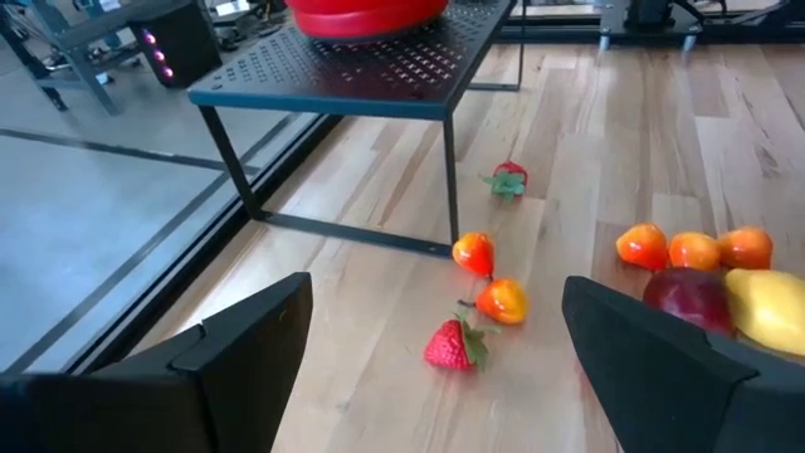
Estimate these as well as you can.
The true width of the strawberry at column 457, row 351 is 35 millimeters.
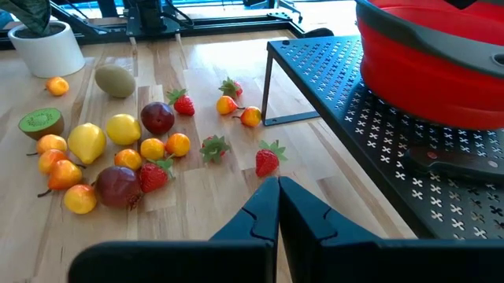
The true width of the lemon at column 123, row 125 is 45 millimeters.
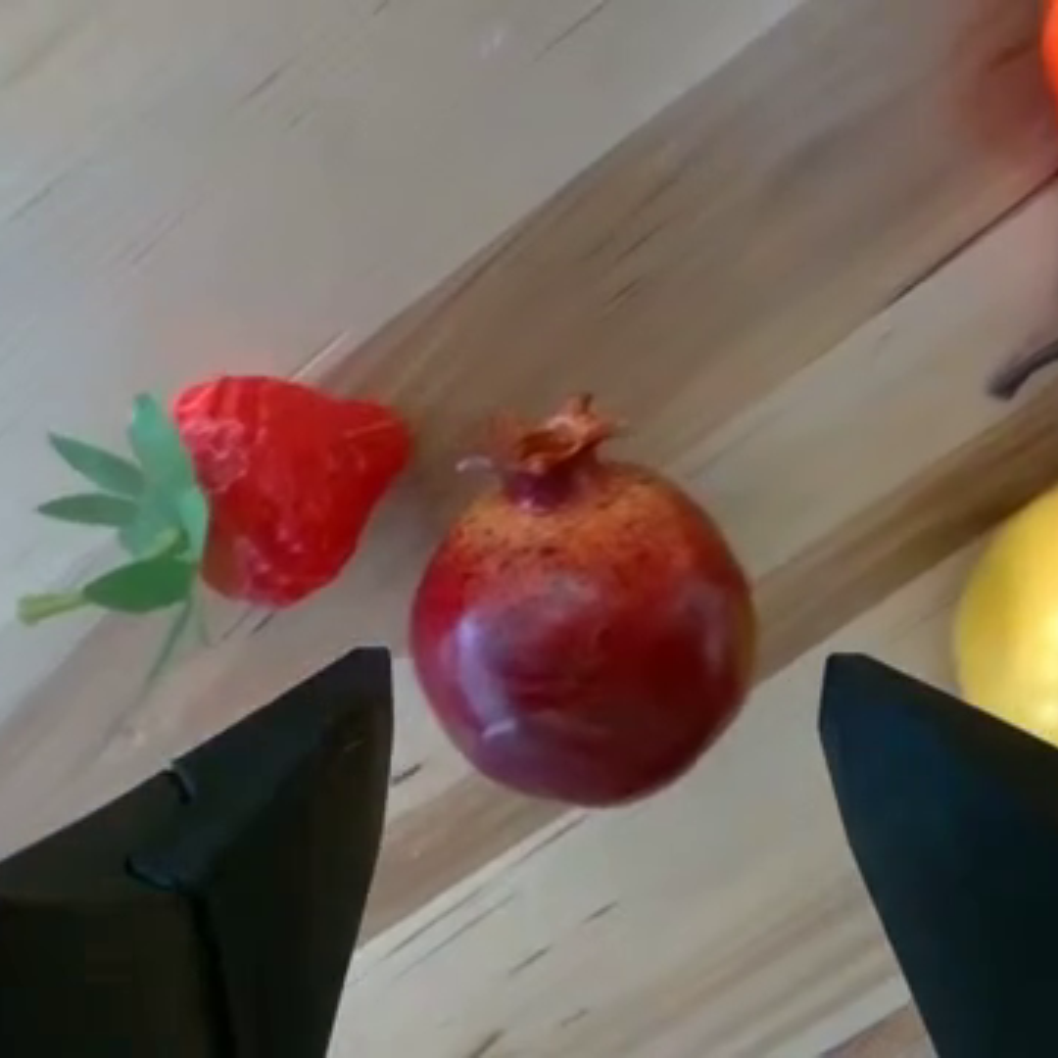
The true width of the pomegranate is 44 millimeters.
